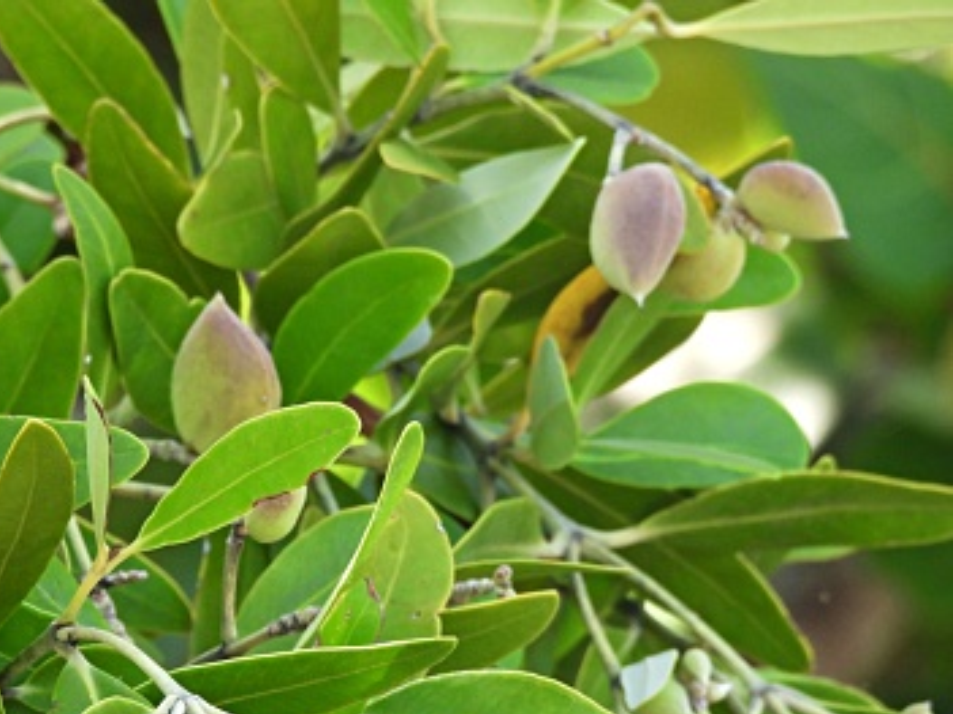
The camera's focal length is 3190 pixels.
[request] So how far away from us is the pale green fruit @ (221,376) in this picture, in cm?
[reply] It's about 55.3 centimeters away.
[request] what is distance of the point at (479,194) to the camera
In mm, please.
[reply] It's about 602 millimeters away.
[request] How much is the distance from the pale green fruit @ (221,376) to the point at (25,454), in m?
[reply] About 0.073 meters.
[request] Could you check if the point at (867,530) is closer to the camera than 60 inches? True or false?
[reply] True
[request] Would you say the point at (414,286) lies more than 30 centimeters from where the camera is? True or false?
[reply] True
